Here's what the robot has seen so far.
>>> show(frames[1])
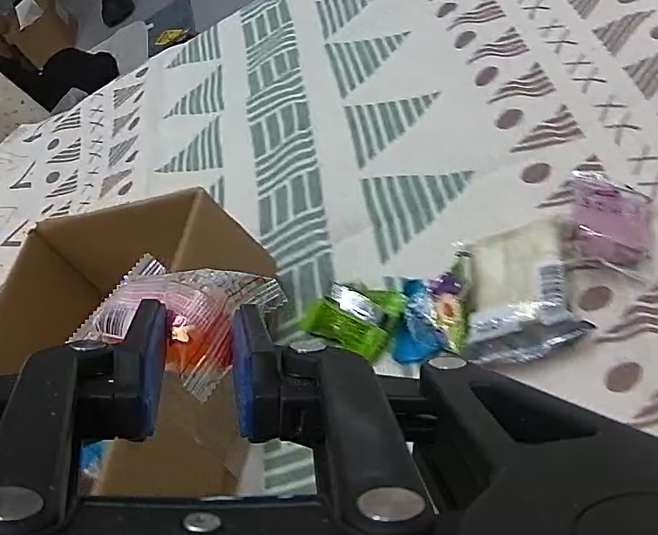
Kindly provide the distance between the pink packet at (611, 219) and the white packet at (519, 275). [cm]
Straight line: 5.3 centimetres.
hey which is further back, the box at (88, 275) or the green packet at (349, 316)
The box is more distant.
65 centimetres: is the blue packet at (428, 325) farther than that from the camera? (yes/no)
No
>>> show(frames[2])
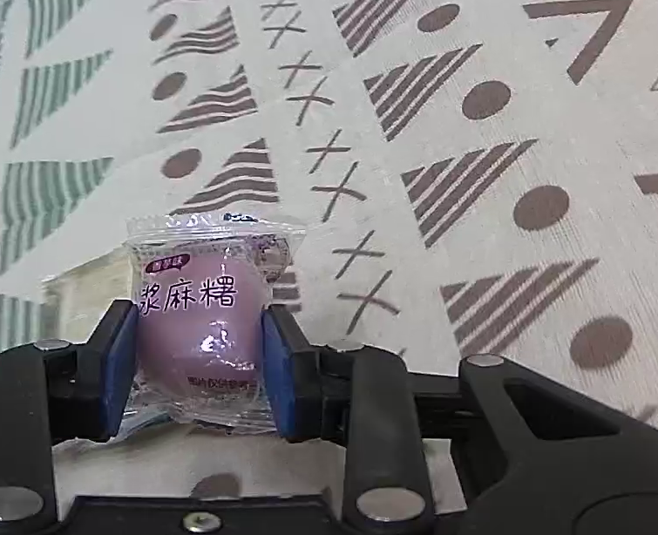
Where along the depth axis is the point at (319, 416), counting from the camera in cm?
That's 10.1 centimetres.
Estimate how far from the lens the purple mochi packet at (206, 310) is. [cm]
About 13.1 centimetres from the camera.
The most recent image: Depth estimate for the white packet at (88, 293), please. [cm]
Roughly 21.5 centimetres from the viewpoint.
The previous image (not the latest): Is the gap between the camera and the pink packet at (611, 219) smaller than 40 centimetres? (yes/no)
Yes
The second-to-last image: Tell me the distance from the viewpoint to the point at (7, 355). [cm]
Depth: 37.1 centimetres.
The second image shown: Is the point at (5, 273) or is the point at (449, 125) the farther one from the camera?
The point at (5, 273) is deeper.
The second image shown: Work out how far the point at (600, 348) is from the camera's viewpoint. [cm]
It's 16.4 centimetres away.
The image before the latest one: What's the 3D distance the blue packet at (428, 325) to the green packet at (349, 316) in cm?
Somewhere around 4.2 centimetres.
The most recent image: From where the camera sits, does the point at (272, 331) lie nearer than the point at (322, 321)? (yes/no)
Yes
